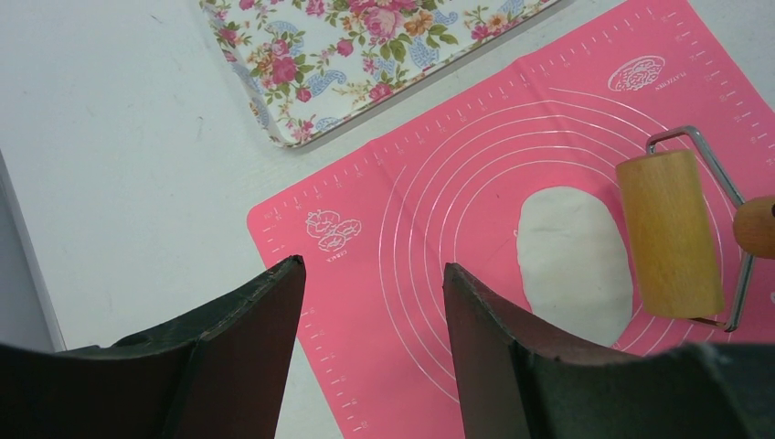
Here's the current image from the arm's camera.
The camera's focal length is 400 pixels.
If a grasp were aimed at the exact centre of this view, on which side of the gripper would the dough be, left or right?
Right.

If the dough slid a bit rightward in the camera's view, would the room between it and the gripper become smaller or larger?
Larger.

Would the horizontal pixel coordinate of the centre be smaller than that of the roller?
Yes.

